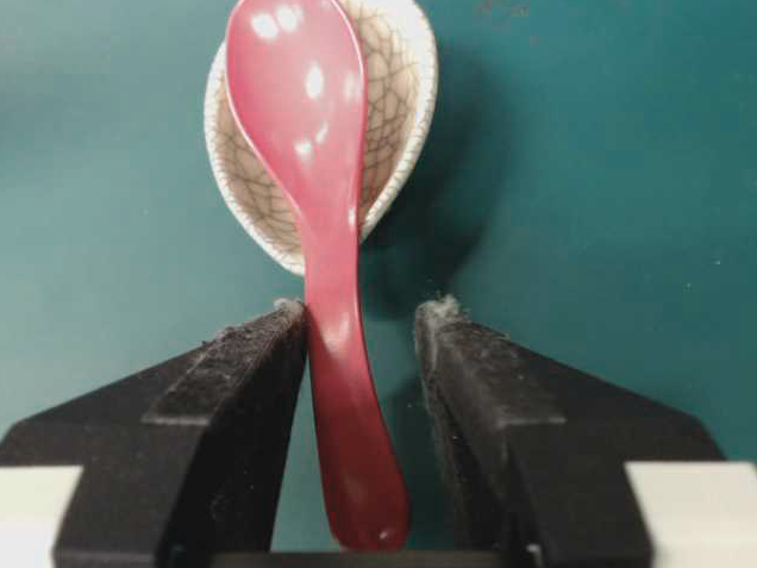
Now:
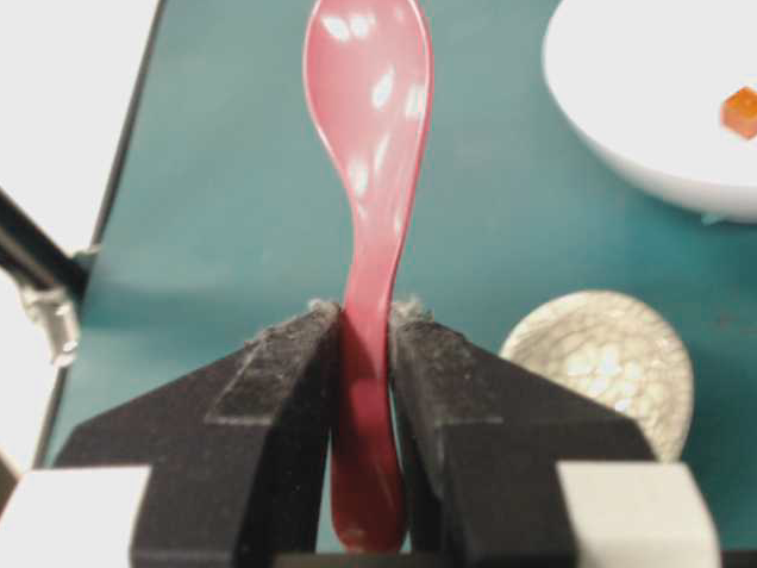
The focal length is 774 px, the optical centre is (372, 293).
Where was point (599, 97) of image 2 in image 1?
out of view
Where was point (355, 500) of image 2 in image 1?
moved
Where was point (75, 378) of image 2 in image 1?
out of view
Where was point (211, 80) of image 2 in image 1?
out of view
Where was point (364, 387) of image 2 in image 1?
moved
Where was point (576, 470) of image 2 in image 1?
on the gripper
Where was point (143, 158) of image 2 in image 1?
out of view
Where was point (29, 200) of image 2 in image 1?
out of view
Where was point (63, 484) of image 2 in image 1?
on the gripper
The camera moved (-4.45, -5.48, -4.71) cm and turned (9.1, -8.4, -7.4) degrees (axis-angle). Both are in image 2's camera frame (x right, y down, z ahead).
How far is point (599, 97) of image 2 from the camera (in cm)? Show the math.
Match in image 1: out of view, so can't triangulate
Estimated depth ≈ 32.0 cm
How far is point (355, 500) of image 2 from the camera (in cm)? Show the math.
Match in image 1: it moved, so can't triangulate
Estimated depth ≈ 15.0 cm
